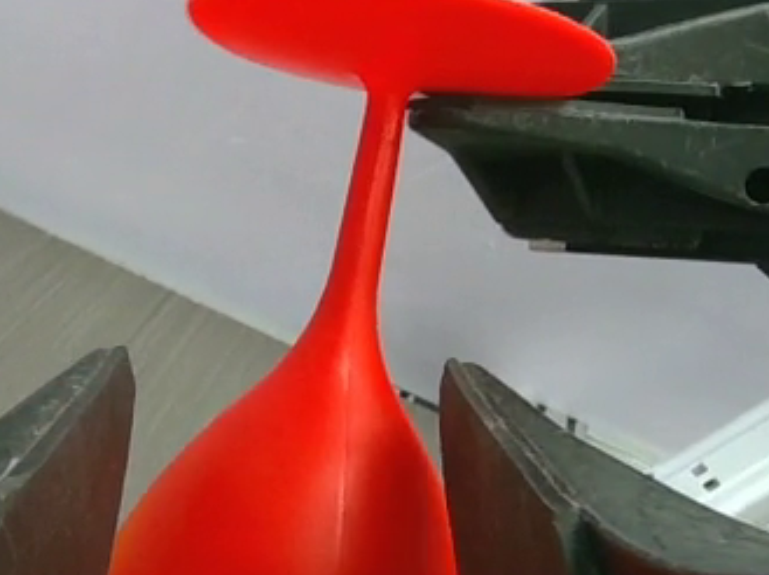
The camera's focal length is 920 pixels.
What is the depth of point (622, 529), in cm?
7.8
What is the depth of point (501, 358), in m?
0.833
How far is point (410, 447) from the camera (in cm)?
14.9
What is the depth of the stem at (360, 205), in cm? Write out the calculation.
Physical span ≈ 4.2 cm
Edges: (345, 336), (374, 92)
Apparent span = √((374 - 345)² + (336 - 92)²) = 246 px
Depth = focal length · physical span / apparent span = 920 · 4.2 / 246 = 15.7 cm
